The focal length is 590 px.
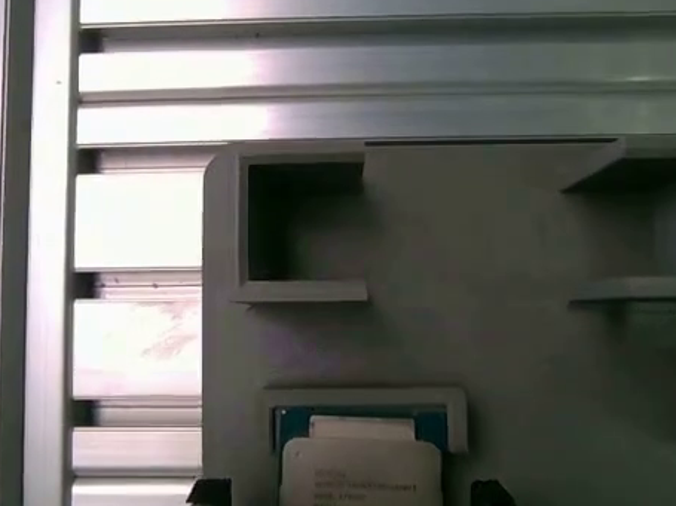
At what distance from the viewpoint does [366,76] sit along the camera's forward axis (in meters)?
0.19

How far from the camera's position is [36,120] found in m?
0.19

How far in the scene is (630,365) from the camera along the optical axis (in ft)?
0.58

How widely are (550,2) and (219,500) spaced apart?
6.98 inches

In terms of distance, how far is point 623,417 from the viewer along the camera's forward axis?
0.17 meters

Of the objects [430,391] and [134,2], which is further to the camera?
[134,2]

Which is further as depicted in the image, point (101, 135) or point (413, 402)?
point (101, 135)

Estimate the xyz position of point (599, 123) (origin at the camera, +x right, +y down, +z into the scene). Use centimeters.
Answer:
(8.2, -4.1, 18.9)

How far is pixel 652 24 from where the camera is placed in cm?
19.2

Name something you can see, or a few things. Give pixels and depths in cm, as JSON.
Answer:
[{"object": "grey tray", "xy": [554, 350], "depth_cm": 17.6}, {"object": "cpu", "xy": [361, 505], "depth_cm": 15.6}]

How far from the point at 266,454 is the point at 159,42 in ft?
0.45

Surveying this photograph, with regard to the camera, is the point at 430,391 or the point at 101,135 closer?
the point at 430,391

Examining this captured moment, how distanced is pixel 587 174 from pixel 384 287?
0.211 ft

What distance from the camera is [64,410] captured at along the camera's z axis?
0.18m

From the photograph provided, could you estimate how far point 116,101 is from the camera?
0.624 feet

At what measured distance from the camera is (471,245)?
179 millimetres

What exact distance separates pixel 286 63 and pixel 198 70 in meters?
0.03

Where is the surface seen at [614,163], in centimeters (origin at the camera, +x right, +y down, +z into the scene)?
(6.9, -2.2, 14.9)
